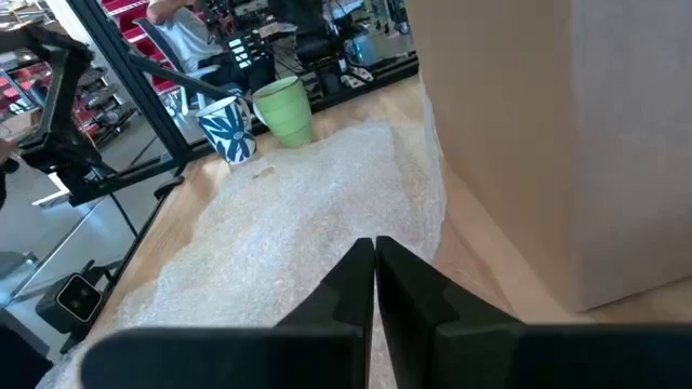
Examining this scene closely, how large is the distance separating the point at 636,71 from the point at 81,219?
3532 millimetres

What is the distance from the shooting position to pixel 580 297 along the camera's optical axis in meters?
0.210

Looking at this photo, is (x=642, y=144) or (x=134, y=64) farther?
(x=134, y=64)

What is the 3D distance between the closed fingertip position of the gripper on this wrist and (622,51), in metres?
0.114

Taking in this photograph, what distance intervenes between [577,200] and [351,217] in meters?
0.254

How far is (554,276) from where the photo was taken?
9.16 inches

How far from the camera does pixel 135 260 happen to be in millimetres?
481

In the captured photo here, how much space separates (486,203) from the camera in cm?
32.8

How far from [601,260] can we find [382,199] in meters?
0.237

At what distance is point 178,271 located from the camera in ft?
1.388

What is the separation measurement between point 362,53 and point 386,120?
256 millimetres

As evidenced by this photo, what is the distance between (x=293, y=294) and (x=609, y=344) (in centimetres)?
31.5

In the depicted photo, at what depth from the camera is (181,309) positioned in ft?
1.194

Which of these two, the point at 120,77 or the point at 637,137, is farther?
the point at 120,77

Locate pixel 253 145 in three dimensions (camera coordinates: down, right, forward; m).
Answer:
(-0.095, -0.171, 0.662)

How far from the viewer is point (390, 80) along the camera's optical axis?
73.5 cm

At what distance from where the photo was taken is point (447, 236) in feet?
1.075

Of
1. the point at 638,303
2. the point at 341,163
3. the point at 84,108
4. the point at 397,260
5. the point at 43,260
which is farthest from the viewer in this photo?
the point at 84,108

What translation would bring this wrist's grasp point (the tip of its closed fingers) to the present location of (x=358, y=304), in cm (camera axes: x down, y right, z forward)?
(0.1, -0.8, -4.5)

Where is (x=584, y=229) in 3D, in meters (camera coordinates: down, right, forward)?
(0.017, 0.122, 0.177)

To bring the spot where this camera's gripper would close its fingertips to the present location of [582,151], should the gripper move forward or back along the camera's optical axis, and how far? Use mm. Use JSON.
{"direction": "forward", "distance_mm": 39}

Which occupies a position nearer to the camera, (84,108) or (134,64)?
(134,64)

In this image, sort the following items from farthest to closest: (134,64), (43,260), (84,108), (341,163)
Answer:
(84,108) → (43,260) → (134,64) → (341,163)

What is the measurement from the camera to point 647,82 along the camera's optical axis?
0.428 ft

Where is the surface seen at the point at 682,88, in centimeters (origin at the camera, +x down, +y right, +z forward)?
(-4.1, 12.9, 13.2)

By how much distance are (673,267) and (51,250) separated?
341.3cm

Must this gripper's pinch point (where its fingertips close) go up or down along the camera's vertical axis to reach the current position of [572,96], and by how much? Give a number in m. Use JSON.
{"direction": "up", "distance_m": 0.057}
